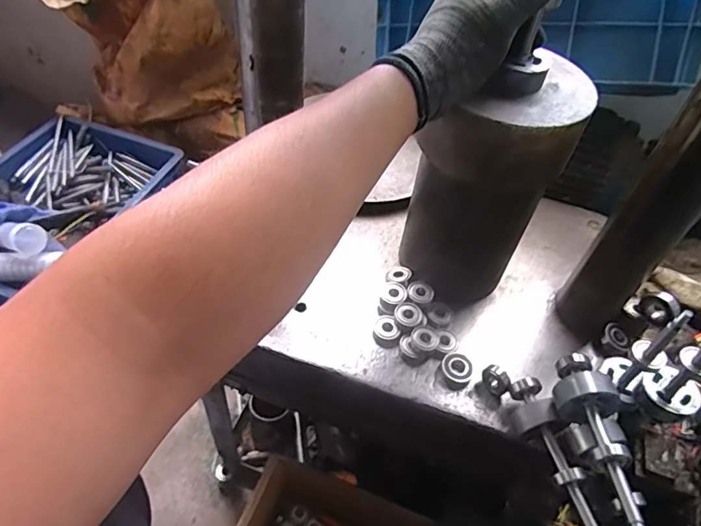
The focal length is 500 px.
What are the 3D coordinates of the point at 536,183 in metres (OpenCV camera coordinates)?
(0.170, -0.073, 0.461)

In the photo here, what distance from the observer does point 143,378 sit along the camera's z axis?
0.212 m

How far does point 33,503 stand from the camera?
175 millimetres

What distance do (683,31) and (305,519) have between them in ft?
2.850

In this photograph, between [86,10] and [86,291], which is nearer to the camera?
[86,291]

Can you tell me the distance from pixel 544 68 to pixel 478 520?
0.538 m

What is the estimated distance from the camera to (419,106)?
35.8 cm

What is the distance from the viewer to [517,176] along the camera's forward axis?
43.7 cm

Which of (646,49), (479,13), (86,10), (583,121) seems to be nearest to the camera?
(479,13)

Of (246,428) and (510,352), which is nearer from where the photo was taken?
(510,352)

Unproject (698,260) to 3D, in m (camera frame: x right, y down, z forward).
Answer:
(0.576, -0.004, 0.834)

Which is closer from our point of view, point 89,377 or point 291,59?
point 89,377

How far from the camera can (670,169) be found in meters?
0.436

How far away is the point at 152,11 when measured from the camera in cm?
96.6

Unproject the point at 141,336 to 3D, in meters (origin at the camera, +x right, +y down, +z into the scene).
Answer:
(-0.088, 0.031, 0.211)

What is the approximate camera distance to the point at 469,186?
46.3 centimetres

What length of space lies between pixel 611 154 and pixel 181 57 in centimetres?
85.6

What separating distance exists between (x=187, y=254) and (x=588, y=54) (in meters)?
0.658

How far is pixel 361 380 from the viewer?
1.729 ft

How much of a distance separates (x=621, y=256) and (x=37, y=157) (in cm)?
102.9

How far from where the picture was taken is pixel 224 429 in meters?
0.764

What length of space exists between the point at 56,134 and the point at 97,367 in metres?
1.000

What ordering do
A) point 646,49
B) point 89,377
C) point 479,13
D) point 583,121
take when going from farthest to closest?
point 646,49, point 583,121, point 479,13, point 89,377
